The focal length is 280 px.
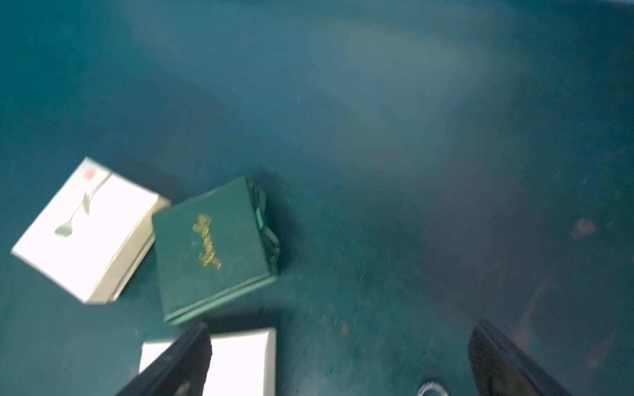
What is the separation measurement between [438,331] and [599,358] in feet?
0.388

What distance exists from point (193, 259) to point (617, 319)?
0.340 m

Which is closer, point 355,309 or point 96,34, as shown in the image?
point 355,309

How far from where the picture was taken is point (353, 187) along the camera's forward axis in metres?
0.274

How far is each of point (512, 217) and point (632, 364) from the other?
0.124m

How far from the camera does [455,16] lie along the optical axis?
342mm

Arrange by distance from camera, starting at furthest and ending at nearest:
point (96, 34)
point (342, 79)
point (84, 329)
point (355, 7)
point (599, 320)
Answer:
point (96, 34)
point (355, 7)
point (342, 79)
point (84, 329)
point (599, 320)

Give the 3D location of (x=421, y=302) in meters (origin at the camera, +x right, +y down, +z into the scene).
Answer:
(0.089, 0.081, 0.229)

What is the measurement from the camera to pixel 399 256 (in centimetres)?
24.4

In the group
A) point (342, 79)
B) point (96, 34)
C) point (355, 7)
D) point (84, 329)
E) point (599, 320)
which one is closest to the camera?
point (599, 320)

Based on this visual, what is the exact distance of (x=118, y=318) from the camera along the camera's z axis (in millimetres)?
255

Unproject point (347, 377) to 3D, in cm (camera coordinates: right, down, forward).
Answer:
(2.5, 13.0, 21.7)

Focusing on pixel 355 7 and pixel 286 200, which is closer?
pixel 286 200

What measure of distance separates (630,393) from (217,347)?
11.89 inches

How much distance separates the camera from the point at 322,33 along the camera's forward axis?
357mm

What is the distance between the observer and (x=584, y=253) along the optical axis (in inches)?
8.92

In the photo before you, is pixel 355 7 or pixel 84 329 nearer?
pixel 84 329

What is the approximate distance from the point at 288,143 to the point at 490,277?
22.6cm

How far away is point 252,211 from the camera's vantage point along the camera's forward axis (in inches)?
9.41

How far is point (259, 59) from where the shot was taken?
0.352 meters

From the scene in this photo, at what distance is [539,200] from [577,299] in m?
0.082

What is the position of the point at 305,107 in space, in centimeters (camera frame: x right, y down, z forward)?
(-1.2, -9.7, 31.6)

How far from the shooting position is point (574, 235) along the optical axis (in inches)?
9.15
